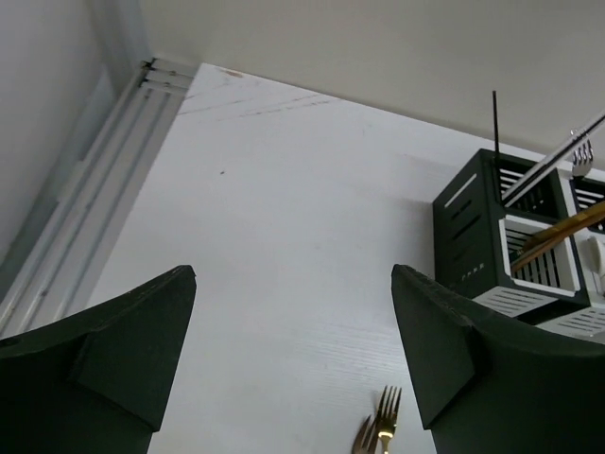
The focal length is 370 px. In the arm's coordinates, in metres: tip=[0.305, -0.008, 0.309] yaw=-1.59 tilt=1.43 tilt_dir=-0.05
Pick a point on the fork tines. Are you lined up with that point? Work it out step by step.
Fork tines: at (383, 430)
Spot straight below the gripper: (248, 385)
Offset right in the image ≈ 0.150 m
Offset up in the image ≈ -0.045 m
Image right, in the arm's axes = (cos(yaw), sin(yaw)) = (cos(-1.59), sin(-1.59)) = (-0.019, -1.000)
Image up, in the arm's axes = (-sin(yaw), cos(yaw)) = (1.000, -0.019)
Move = offset right × image right + offset up × image up = 0.150 × (-0.019, -1.000) + (-0.045) × (1.000, -0.019) = (-0.048, -0.149) m
Target = tip + move = (0.305, -0.008) + (-0.048, -0.149) = (0.257, -0.157) m
Length of the move = √((-0.048)² + (-0.149)²) = 0.157 m
Lined up (within 0.02 m)? 0.157 ≥ 0.02, so no
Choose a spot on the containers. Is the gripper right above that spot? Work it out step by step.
Containers: at (506, 250)
Spot straight below the gripper: (248, 385)
Offset right in the image ≈ 0.257 m
Offset up in the image ≈ 0.120 m
Image right, in the arm's axes = (cos(yaw), sin(yaw)) = (cos(-1.59), sin(-1.59)) = (-0.019, -1.000)
Image up, in the arm's axes = (-sin(yaw), cos(yaw)) = (1.000, -0.019)
Move = offset right × image right + offset up × image up = 0.257 × (-0.019, -1.000) + 0.120 × (1.000, -0.019) = (0.115, -0.259) m
Target = tip + move = (0.305, -0.008) + (0.115, -0.259) = (0.420, -0.267) m
Length of the move = √(0.115² + (-0.259)²) = 0.283 m
Lined up (within 0.02 m)? 0.283 ≥ 0.02, so no
